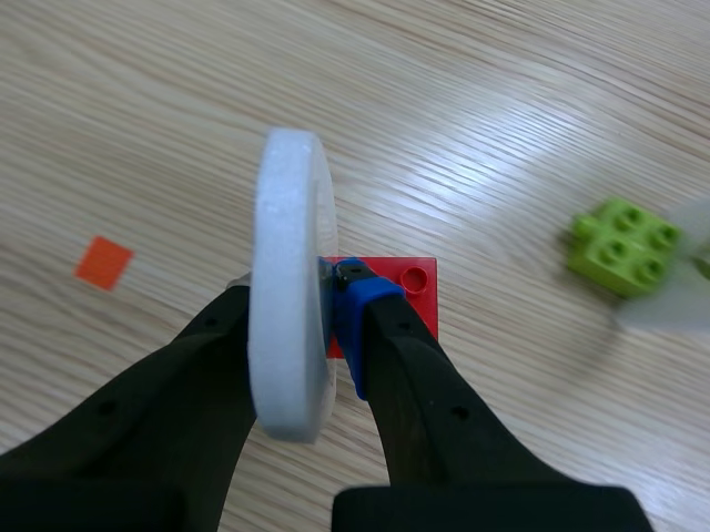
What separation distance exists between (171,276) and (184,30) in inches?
4.78

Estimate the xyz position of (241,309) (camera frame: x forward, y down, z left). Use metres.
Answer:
(0.098, 0.010, 0.027)

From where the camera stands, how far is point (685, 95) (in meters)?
0.218

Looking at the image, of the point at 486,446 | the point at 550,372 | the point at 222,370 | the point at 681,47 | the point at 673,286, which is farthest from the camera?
the point at 681,47

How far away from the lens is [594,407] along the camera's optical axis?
0.635 ft

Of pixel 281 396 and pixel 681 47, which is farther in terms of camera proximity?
pixel 681 47

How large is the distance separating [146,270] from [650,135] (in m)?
0.251

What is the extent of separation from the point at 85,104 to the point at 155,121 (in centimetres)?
3.4

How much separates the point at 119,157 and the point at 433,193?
148 millimetres

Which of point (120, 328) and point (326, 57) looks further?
point (326, 57)

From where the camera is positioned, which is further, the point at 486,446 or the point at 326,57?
the point at 326,57

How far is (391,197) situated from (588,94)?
0.114 m

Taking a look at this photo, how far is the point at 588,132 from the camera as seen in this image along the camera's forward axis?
8.37 inches

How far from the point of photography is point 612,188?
0.209 meters

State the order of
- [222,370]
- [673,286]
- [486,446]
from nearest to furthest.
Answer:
[486,446] → [222,370] → [673,286]

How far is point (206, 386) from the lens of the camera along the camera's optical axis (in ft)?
0.269

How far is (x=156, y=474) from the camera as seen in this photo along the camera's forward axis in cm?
6.7

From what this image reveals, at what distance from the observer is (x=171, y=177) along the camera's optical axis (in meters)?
0.200

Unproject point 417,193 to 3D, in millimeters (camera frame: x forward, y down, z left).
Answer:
(204, -33, -26)

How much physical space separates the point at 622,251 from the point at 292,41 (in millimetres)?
181

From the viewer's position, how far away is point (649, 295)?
183 millimetres

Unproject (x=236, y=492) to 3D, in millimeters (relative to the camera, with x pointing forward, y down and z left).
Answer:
(183, 98, 53)

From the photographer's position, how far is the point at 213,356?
8.3cm
